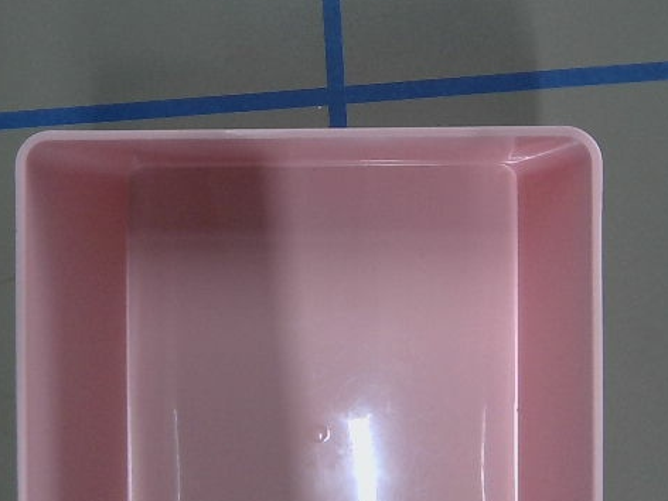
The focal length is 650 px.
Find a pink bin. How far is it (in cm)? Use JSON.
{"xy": [288, 331], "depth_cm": 37.0}
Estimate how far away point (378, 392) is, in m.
0.367
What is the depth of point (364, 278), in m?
0.367
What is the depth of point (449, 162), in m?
0.357
